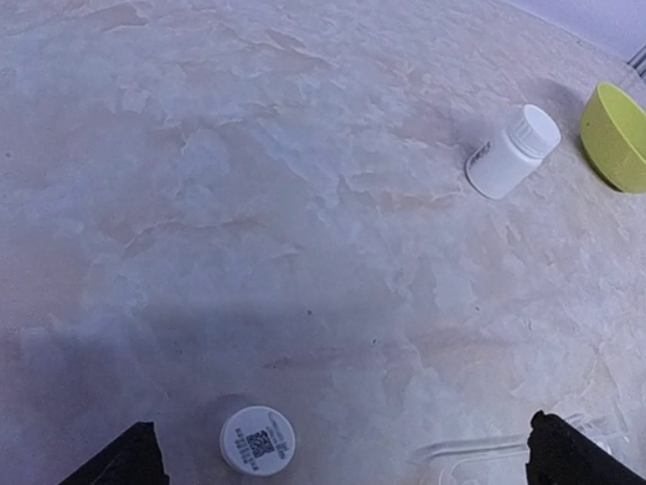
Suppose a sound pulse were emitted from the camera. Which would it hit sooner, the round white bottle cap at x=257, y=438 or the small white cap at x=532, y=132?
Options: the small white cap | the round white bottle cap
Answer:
the round white bottle cap
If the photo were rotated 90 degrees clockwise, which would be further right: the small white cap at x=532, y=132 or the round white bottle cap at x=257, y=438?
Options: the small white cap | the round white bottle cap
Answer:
the small white cap
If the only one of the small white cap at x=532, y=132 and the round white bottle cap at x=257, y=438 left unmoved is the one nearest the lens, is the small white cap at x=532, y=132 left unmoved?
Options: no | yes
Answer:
no
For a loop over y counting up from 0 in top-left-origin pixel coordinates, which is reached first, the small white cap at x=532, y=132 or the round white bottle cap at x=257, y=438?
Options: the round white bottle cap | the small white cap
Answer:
the small white cap
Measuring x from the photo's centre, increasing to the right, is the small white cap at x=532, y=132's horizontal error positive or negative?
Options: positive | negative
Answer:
positive
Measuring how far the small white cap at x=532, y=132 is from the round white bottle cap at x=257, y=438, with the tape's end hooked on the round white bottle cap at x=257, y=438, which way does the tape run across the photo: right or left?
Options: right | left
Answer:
right
